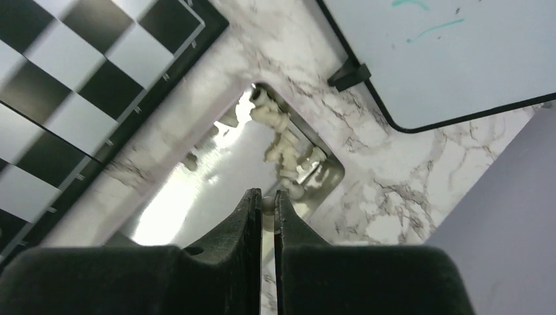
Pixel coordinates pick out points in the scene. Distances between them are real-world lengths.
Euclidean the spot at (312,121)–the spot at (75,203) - 0.207 m
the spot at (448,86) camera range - 0.227 m
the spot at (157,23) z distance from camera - 0.197 m
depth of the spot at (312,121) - 0.274 m
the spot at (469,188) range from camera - 0.375 m
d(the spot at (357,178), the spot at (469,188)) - 0.181 m
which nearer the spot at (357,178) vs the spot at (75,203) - The spot at (75,203)
